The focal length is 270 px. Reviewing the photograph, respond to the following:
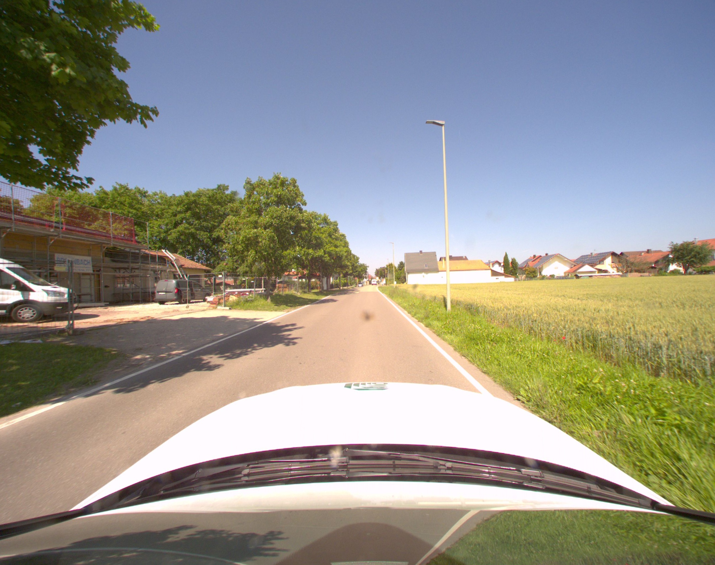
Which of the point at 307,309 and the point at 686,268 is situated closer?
the point at 307,309

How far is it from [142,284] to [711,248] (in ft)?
401

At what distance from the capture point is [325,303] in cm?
1973

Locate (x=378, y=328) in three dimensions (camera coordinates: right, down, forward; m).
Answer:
(0.53, 1.51, 8.65)

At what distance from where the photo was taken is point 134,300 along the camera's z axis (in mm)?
21289

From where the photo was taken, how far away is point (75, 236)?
53.0 feet

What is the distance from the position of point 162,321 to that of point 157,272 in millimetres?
15828

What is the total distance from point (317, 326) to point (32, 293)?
10.8 meters

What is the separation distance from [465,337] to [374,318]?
534cm

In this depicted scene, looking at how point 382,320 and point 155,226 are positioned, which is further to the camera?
point 155,226

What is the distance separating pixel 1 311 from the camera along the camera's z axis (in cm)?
955

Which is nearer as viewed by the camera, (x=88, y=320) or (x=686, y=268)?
(x=88, y=320)

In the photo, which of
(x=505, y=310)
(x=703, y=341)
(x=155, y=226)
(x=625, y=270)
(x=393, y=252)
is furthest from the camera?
(x=625, y=270)

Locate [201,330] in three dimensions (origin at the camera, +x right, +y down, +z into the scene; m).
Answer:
(-5.28, 1.60, 8.76)

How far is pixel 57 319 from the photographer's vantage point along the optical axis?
1120 centimetres

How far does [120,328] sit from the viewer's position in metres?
8.41

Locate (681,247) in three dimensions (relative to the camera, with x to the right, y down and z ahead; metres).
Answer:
(92.10, -9.64, 77.19)

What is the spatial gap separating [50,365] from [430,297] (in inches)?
692

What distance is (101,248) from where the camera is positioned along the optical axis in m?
18.3

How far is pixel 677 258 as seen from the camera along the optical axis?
7872 cm

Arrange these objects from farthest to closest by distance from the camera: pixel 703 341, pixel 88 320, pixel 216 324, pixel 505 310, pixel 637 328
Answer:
pixel 88 320 → pixel 216 324 → pixel 505 310 → pixel 637 328 → pixel 703 341

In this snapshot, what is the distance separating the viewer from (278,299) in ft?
68.9

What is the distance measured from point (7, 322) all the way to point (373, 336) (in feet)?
44.9
